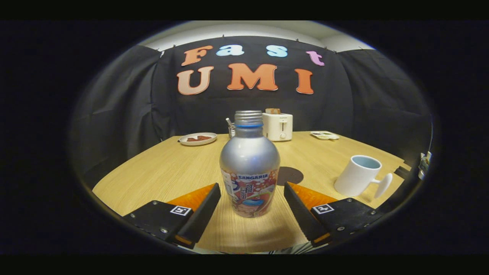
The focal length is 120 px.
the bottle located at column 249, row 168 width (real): 0.06 m
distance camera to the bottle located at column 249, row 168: 0.11 m
